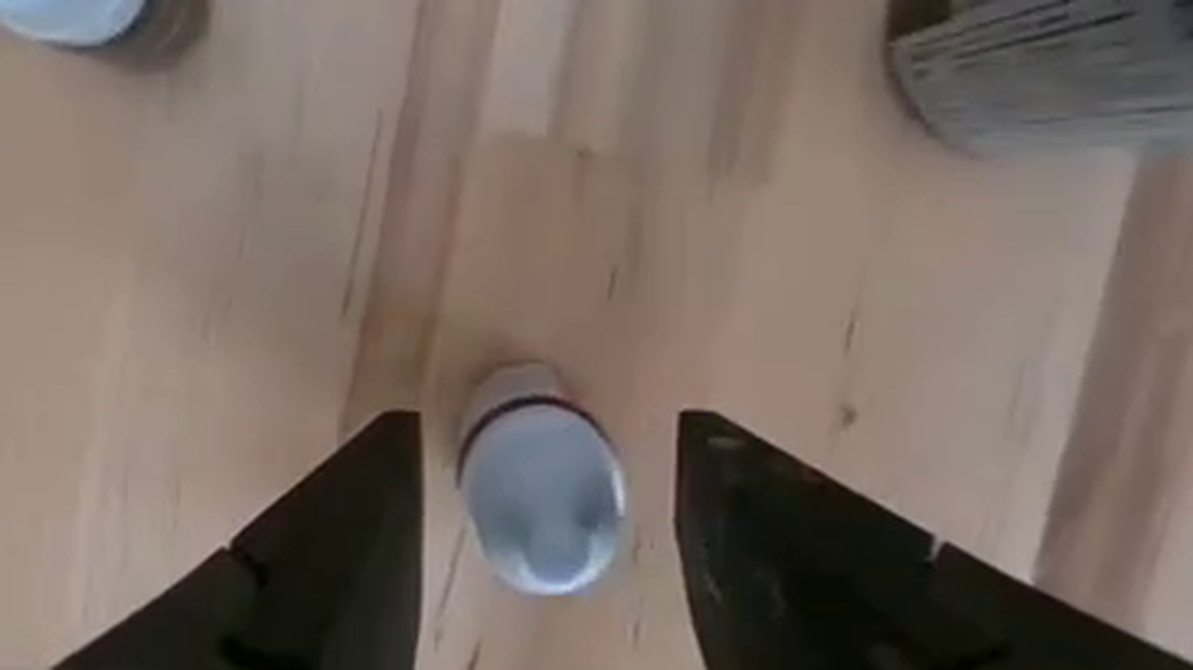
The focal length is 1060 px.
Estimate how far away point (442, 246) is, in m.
0.142
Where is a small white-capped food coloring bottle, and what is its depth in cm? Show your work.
Location: (537, 485)
Endpoints: (464, 518), (610, 445)
Apparent size = √((610 - 464)² + (518 - 445)²) = 163 px
Real size ≈ 1.7 cm
Distance = focal length · real size / apparent size = 1060 · 1.7 / 163 = 11.1 cm
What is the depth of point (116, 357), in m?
0.144
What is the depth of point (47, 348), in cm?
14.4
